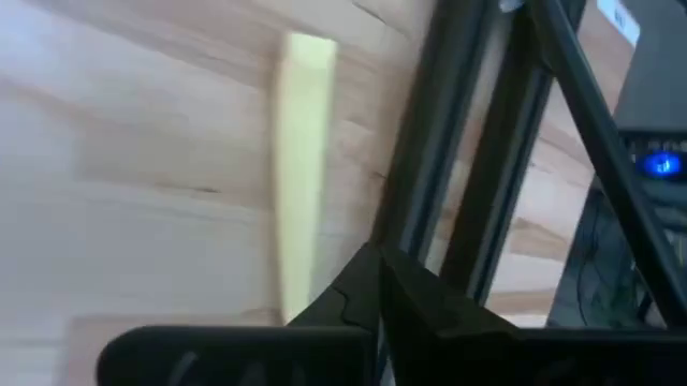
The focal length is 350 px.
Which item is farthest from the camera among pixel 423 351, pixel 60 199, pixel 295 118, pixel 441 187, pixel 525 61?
pixel 525 61

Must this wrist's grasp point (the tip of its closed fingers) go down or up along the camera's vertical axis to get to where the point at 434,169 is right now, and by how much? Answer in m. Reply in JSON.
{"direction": "up", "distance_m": 0.029}

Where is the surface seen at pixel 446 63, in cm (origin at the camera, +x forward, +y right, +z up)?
(14.2, 4.1, 5.3)

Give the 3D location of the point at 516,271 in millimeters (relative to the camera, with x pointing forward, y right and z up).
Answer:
(229, 114, -51)

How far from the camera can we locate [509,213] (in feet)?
0.584

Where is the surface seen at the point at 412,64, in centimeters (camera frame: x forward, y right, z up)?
(14.8, 2.9, 5.5)

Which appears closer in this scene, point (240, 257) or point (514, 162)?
point (240, 257)

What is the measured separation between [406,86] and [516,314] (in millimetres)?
181

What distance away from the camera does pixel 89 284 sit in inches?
4.12

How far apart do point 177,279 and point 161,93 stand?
0.198 feet

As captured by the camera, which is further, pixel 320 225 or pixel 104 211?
pixel 320 225

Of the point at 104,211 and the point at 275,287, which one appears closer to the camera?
the point at 104,211

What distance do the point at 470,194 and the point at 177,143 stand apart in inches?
5.33

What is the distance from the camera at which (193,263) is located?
0.119 meters

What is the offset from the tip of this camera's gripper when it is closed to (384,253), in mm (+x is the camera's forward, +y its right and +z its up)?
(-13, 1, 2)

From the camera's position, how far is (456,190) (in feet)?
0.572

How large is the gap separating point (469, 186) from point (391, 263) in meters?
0.105

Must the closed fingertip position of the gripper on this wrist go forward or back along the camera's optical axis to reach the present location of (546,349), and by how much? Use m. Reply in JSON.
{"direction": "back", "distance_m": 0.074}

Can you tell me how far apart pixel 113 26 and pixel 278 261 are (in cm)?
9.1

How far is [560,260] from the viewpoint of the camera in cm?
26.3

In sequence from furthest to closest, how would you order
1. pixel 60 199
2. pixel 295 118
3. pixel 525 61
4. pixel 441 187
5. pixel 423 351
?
1. pixel 525 61
2. pixel 441 187
3. pixel 295 118
4. pixel 60 199
5. pixel 423 351

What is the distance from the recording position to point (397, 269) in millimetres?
84

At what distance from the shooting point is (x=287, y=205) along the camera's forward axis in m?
0.131

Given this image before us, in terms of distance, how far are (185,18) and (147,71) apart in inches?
0.77

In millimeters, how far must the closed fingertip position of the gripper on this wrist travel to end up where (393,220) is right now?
41

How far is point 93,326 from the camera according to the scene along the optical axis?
0.352ft

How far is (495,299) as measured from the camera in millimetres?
219
